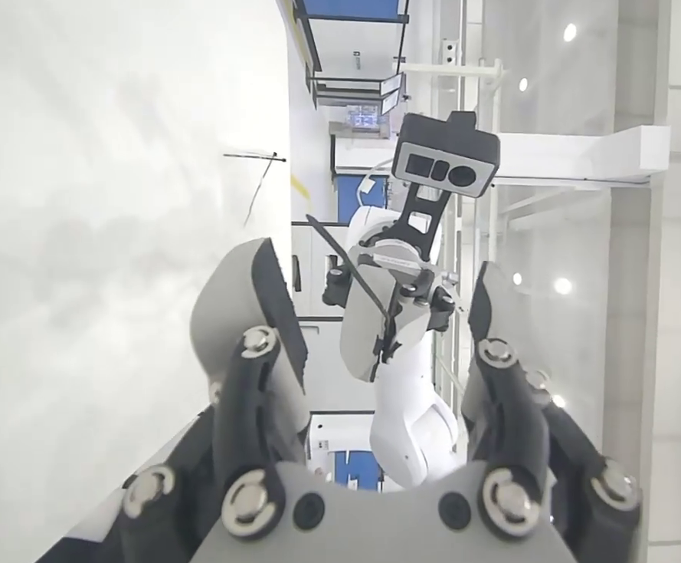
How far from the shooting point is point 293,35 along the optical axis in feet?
9.66

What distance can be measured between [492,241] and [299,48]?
4.16 m

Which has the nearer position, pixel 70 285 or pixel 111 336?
pixel 70 285

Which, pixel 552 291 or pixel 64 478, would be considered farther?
pixel 552 291

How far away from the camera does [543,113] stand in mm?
4513

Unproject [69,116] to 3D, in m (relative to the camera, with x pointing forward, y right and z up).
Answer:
(0.207, -0.148, 0.092)

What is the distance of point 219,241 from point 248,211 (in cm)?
9.9

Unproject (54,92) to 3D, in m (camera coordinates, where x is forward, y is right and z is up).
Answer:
(0.197, -0.149, 0.100)

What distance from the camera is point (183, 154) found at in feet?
1.05

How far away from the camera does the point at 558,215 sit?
4.69 m

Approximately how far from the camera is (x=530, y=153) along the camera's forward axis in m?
4.06

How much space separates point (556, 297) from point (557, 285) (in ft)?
0.60

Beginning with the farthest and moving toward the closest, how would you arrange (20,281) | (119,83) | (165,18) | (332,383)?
(332,383), (165,18), (119,83), (20,281)

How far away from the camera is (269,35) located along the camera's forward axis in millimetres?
535

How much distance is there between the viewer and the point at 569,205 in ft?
15.12

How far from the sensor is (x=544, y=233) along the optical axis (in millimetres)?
4819

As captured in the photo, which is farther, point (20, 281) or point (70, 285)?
point (70, 285)

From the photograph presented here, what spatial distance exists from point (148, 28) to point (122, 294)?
0.20 meters

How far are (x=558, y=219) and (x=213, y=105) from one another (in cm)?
555.3

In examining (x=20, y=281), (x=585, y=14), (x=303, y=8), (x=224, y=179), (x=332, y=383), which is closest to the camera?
(x=20, y=281)

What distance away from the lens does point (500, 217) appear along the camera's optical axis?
569.2 centimetres

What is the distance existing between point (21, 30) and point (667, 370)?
4.99 m

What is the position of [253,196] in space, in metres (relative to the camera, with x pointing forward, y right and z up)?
(0.497, -0.120, 0.120)
